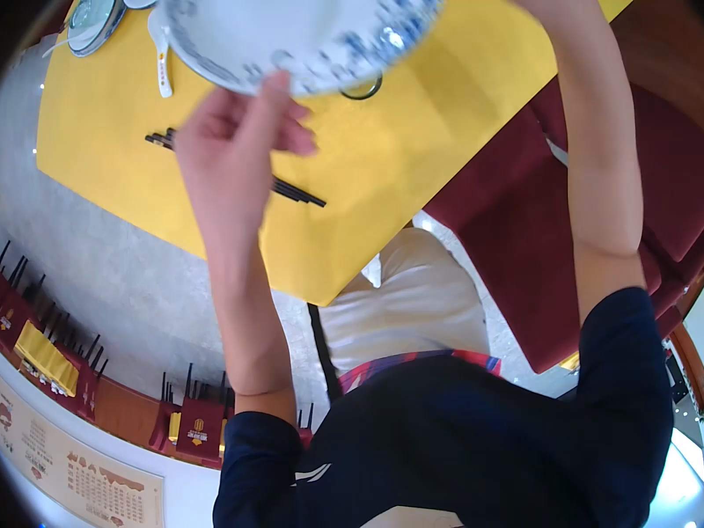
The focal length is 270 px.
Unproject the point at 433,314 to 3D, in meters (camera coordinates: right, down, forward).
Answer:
(0.150, 0.094, 0.482)

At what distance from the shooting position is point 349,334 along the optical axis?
531 millimetres

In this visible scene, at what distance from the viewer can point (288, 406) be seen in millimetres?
293

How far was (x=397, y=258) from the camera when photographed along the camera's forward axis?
1.968 feet

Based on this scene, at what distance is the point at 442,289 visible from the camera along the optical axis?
506 millimetres

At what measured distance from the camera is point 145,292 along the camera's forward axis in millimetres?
1546

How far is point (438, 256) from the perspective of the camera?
57.3 centimetres

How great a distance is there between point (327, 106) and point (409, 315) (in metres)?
0.384

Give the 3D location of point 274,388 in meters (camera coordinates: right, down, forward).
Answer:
(-0.096, 0.149, 0.291)

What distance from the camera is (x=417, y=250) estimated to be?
0.586 m

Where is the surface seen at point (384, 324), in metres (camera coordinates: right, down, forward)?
(0.063, 0.116, 0.510)

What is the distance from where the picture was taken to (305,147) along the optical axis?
0.173 metres

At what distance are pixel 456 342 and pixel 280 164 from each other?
0.418 m

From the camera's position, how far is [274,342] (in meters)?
0.279
